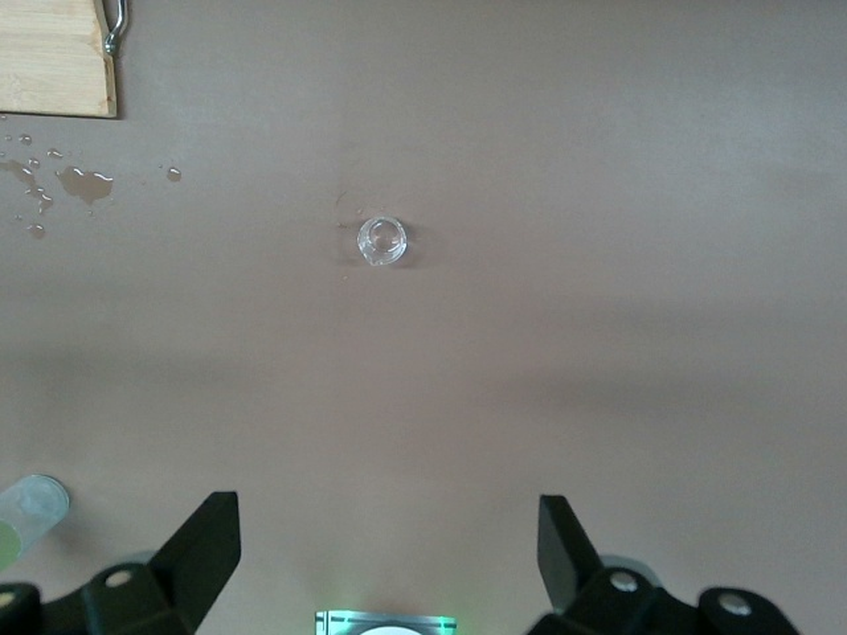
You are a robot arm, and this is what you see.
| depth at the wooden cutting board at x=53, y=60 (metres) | 0.514 |
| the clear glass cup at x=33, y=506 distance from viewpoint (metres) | 0.618 |
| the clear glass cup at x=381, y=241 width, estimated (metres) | 0.052 |
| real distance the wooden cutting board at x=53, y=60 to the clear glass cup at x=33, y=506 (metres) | 0.511 |
